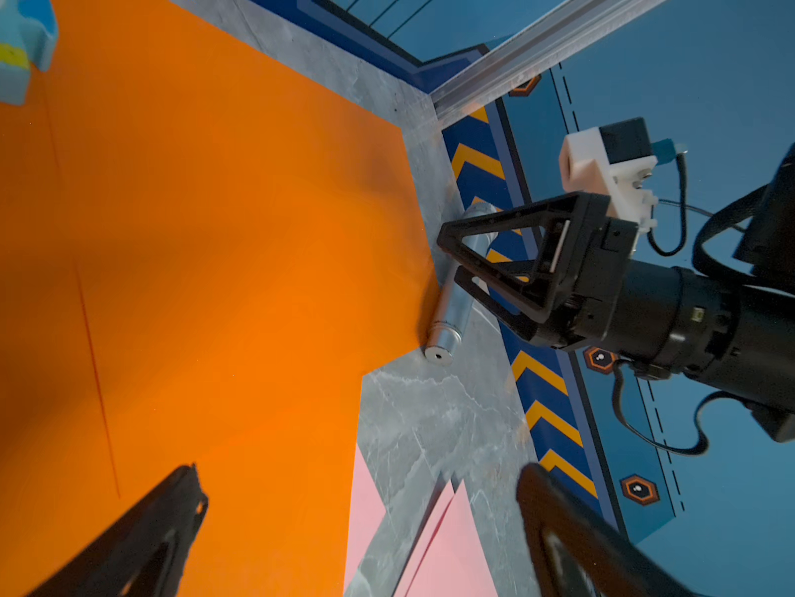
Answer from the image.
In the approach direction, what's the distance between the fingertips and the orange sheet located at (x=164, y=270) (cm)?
The orange sheet located at (x=164, y=270) lies ahead of the gripper tips, along the gripper axis, by 7.1 cm.
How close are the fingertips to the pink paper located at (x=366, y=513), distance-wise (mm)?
Right now, the pink paper located at (x=366, y=513) is 135 mm from the gripper tips.
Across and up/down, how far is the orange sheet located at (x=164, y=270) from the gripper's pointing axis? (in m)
To line the gripper up with the orange sheet located at (x=164, y=270) in its own frame, it should move 0.085 m left and 0.031 m up.
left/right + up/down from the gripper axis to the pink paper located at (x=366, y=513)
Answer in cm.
Aligning the claw with the pink paper located at (x=366, y=513) in the tool frame takes 0.3 cm right and 11.9 cm down.
